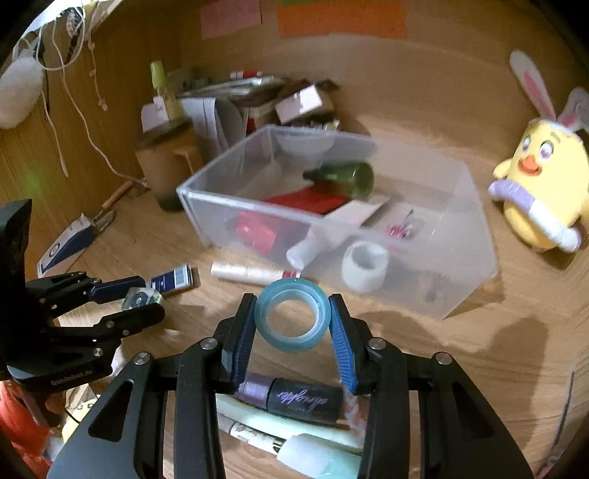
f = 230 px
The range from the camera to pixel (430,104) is 10 inches.
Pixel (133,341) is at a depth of 6 inches.
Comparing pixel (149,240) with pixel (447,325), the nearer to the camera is pixel (447,325).
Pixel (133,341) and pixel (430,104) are 19 inches apart.
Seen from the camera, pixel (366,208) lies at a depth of 9 inches.
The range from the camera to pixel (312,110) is 11 inches.
